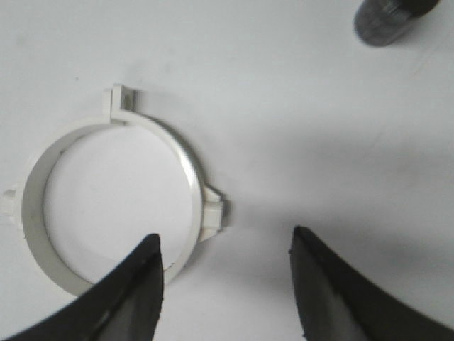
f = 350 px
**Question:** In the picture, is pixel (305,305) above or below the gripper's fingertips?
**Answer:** Below

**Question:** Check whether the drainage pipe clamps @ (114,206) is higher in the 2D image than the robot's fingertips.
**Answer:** Yes

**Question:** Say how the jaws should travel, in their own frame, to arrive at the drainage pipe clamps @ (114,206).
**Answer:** 0.077 m to the left, 0.038 m down, 0.110 m forward

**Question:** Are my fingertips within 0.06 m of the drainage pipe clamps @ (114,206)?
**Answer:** No

